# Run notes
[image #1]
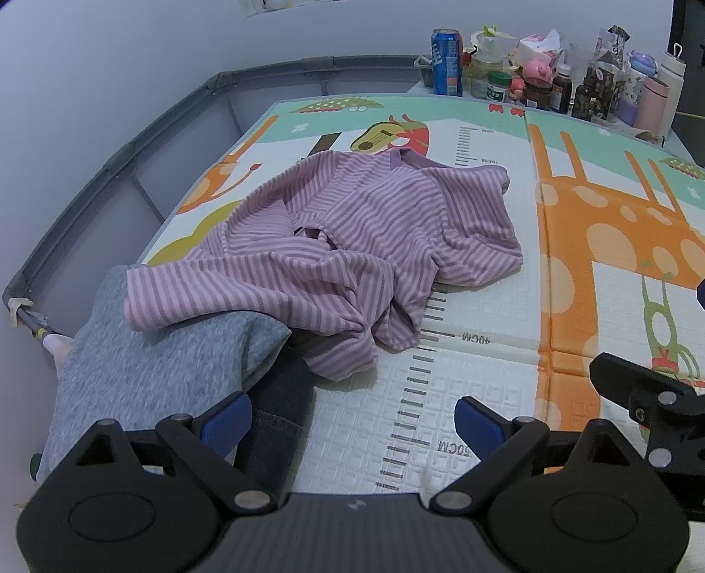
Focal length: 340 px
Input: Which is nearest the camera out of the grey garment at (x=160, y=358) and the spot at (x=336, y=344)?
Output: grey garment at (x=160, y=358)
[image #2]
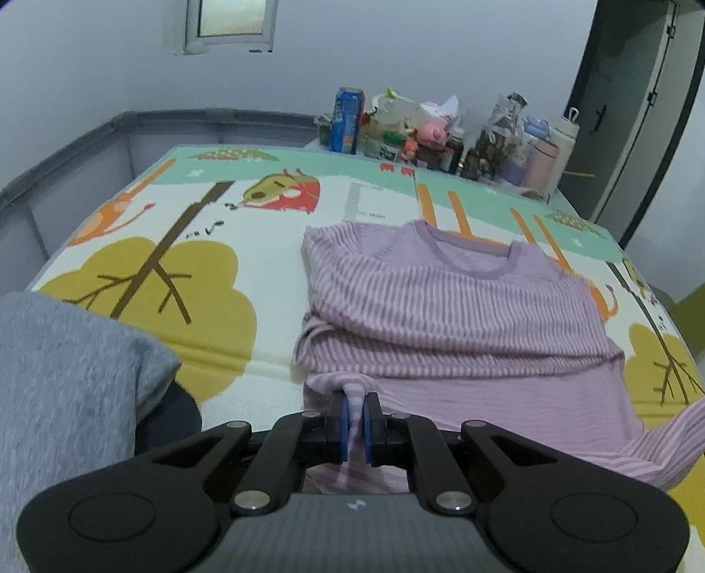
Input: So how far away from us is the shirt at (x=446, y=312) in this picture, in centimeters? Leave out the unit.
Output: 37.2
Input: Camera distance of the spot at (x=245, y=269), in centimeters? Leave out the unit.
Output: 40.1
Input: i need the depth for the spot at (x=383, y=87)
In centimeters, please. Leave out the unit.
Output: 128.1
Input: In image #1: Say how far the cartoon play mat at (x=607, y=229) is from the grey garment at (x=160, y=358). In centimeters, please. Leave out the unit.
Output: 50.3
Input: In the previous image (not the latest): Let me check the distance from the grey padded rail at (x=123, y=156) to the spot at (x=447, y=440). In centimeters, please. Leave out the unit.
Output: 141.8
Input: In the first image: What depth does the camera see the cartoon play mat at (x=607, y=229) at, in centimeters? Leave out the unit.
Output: 35.2
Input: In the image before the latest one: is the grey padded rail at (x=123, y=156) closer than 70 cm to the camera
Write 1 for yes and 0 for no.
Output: 0
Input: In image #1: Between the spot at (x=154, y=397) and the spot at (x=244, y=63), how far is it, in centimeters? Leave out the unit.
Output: 172.6
